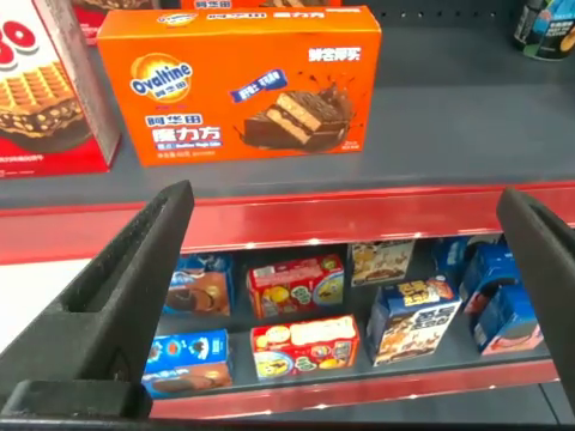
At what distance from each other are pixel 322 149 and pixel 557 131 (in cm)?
22.0

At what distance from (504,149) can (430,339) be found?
12.98 inches

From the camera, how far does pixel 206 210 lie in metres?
0.275

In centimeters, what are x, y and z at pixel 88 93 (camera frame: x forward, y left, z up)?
(25.7, 12.3, 7.6)

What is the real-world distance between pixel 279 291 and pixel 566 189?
403 mm

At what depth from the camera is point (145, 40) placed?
0.752ft

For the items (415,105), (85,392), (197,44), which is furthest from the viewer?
(415,105)

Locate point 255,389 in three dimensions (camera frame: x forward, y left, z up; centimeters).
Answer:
(56.9, 4.4, -24.9)

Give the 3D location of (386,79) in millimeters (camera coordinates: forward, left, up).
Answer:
(392, -100, 136)

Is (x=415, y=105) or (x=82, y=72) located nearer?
(x=82, y=72)

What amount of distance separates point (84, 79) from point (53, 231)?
0.342 feet

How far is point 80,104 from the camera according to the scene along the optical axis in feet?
0.829

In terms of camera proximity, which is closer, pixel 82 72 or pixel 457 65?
pixel 82 72

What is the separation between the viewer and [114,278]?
0.295 ft

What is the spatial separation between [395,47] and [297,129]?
0.235 metres

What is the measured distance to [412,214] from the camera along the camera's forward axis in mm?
290

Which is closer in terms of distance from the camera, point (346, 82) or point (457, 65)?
point (346, 82)

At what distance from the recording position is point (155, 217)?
108mm

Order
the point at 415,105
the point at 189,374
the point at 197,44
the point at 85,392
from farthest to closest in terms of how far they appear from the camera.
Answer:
the point at 189,374 → the point at 415,105 → the point at 197,44 → the point at 85,392

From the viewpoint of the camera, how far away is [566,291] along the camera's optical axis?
85mm

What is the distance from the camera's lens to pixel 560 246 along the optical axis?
0.296 ft

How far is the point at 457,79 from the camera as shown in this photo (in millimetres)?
398
